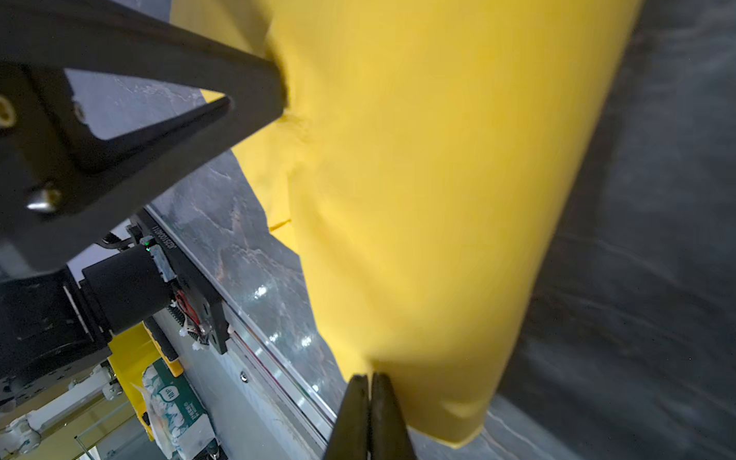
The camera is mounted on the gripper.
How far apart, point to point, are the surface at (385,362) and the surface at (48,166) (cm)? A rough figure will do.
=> 10
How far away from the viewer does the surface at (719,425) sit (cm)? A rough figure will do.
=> 6
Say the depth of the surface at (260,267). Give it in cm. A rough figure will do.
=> 19
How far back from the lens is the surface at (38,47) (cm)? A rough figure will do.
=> 7
